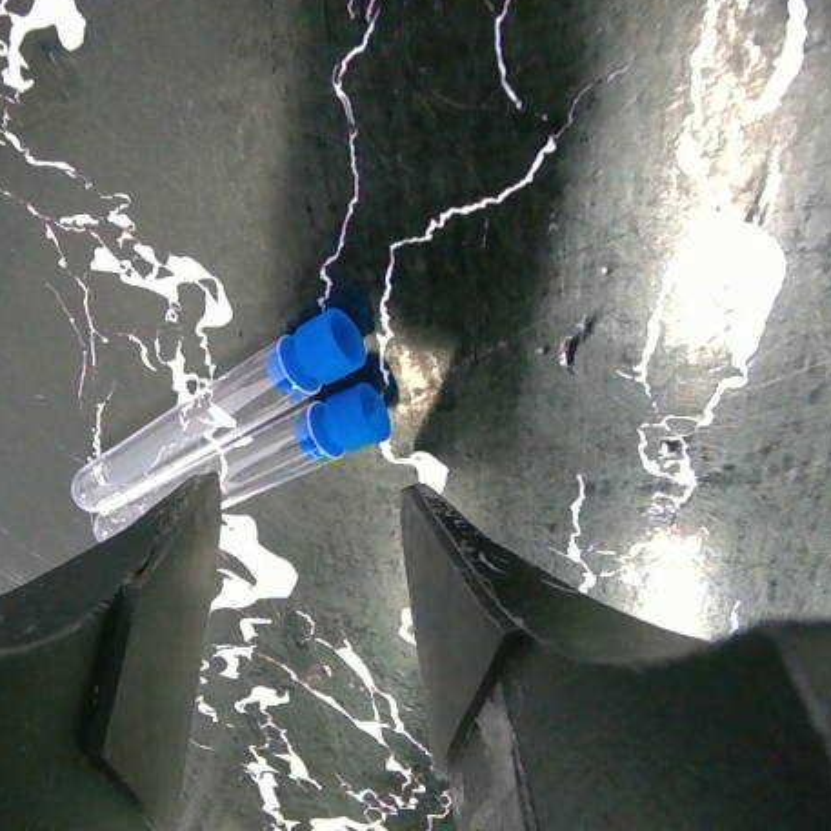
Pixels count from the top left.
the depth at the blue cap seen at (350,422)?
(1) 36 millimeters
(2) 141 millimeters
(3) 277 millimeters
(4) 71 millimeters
2
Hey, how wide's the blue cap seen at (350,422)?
12 millimeters.
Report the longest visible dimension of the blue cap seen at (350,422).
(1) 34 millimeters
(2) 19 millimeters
2
